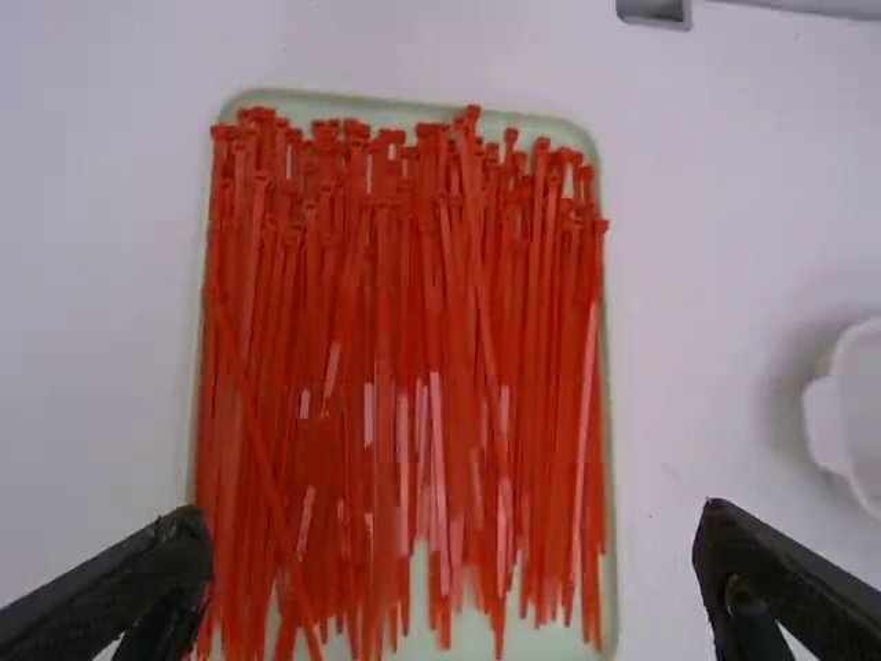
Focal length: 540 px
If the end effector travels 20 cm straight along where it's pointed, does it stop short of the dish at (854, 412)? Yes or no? yes
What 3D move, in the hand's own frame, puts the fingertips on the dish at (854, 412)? 30 cm right, 15 cm down, 26 cm forward
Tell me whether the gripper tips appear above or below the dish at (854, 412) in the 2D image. below
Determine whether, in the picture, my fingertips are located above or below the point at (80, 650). above
